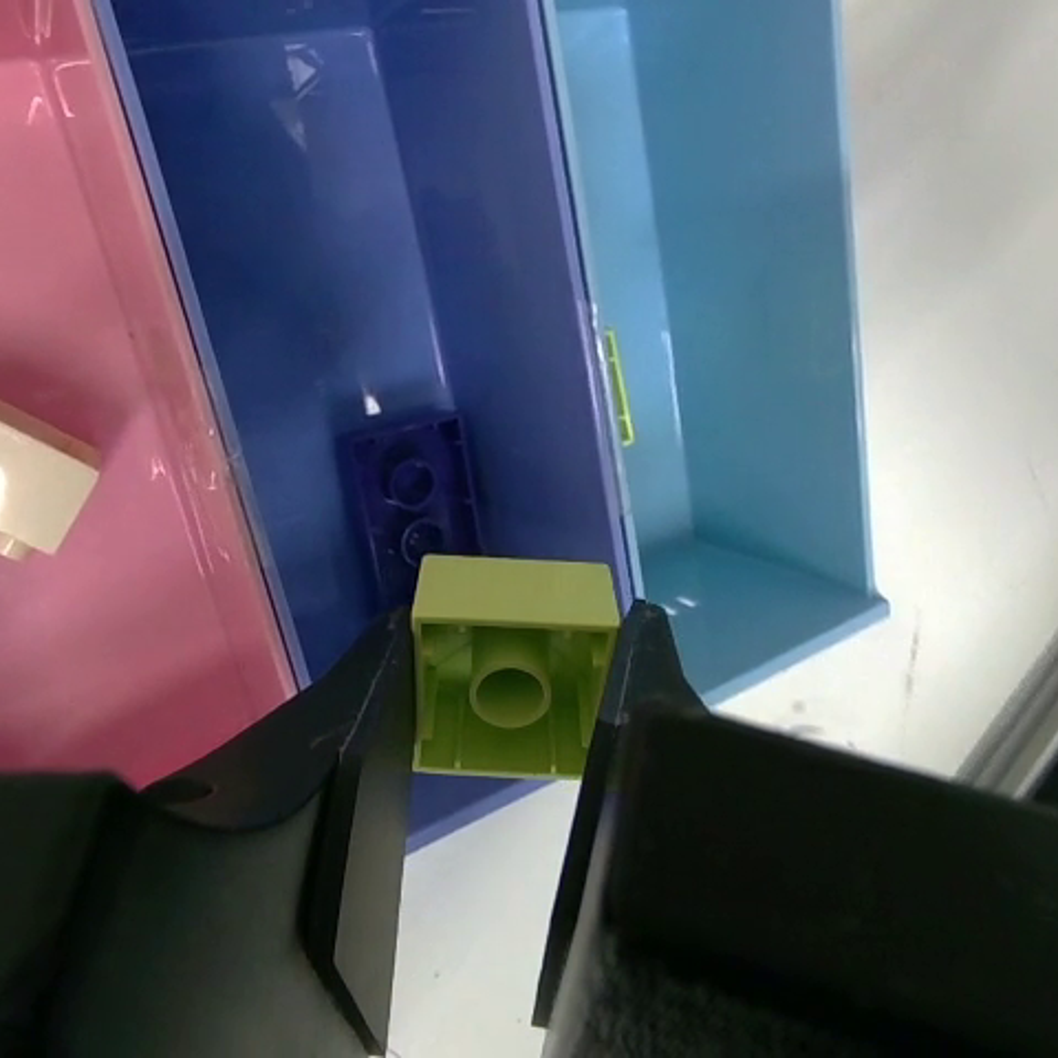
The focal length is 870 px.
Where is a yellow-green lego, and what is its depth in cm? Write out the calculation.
Pixel: (516, 633)
Opposite edges: (507, 777), (518, 561)
Size in the image = sqrt((518 - 507)^2 + (777 - 561)^2) = 216 px
Real size ≈ 3.6 cm
Depth = focal length * real size / size in the image = 870 * 3.6 / 216 = 14.5 cm
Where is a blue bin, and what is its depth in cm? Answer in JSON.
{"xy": [702, 104], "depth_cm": 22.1}
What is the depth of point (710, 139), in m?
0.223
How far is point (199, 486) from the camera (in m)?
0.179
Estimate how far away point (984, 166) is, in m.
0.317
